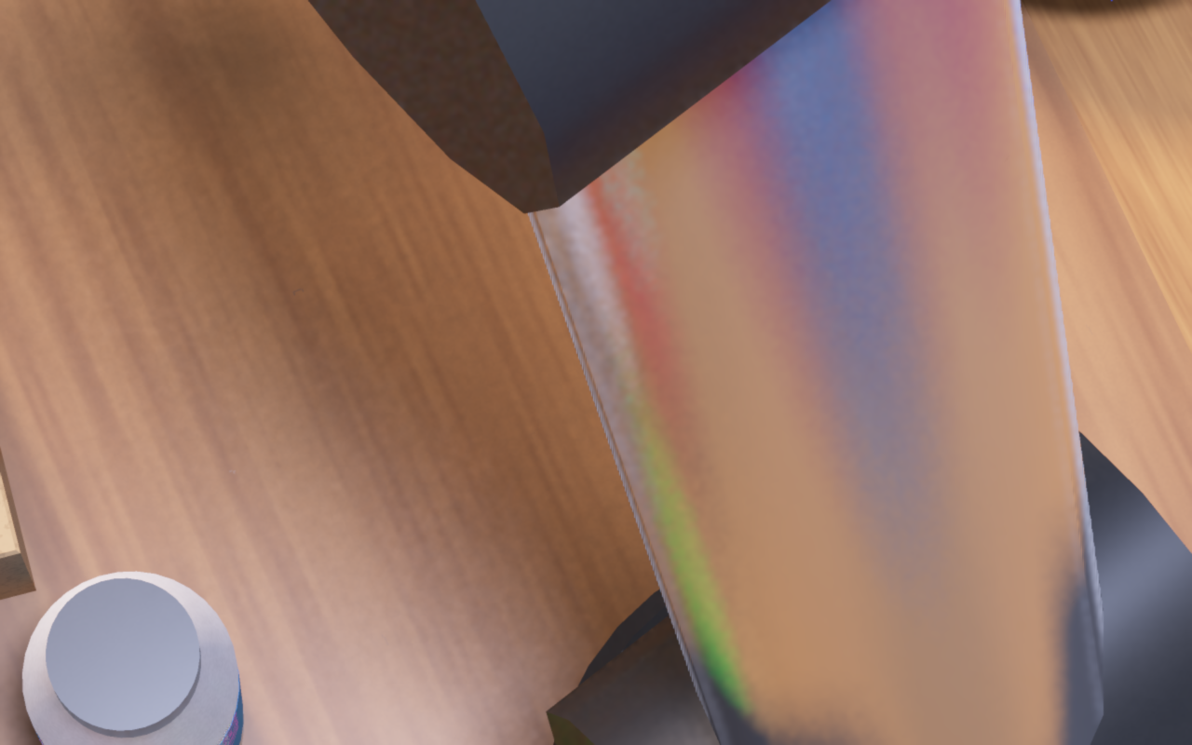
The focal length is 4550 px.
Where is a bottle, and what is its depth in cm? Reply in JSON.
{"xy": [132, 667], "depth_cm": 88.7}
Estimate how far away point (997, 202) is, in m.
0.62
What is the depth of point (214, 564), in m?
1.02
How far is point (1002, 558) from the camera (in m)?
0.70
